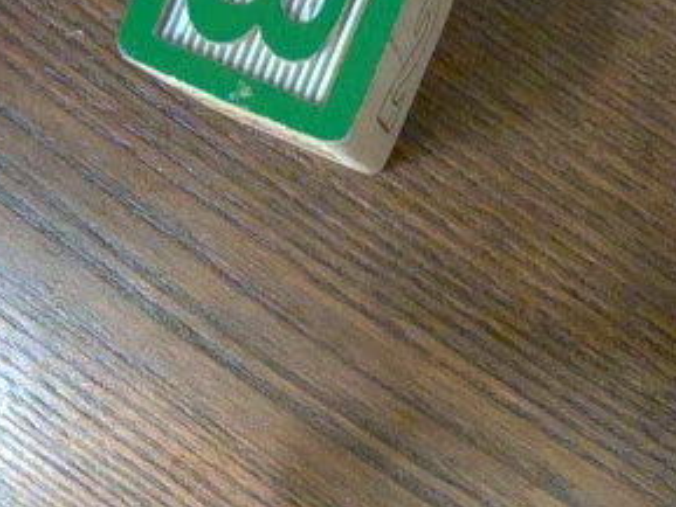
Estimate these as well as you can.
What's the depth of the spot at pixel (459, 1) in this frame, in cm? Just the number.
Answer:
11.6
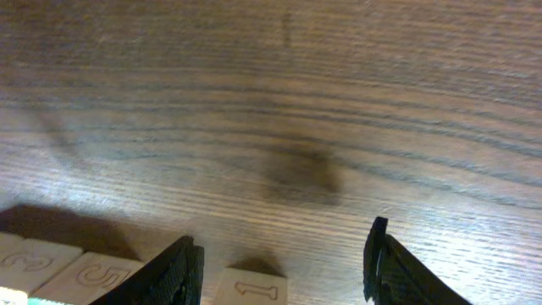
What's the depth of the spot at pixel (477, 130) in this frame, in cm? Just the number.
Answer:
10.5
